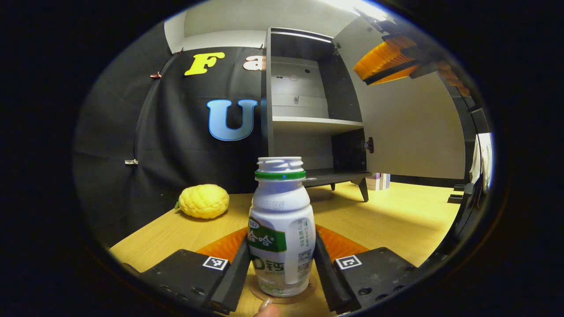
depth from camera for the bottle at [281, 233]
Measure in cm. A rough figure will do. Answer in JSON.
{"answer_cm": 9}

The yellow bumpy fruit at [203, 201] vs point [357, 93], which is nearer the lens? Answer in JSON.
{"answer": "yellow bumpy fruit at [203, 201]"}

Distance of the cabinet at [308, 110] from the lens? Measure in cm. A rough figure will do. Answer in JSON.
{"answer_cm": 70}

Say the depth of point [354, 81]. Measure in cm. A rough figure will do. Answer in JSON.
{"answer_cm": 44}

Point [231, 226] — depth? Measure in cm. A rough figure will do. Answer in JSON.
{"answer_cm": 36}

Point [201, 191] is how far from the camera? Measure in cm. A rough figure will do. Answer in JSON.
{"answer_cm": 40}

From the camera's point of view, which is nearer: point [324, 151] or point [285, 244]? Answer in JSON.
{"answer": "point [285, 244]"}

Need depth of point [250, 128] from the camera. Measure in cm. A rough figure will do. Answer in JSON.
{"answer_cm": 82}

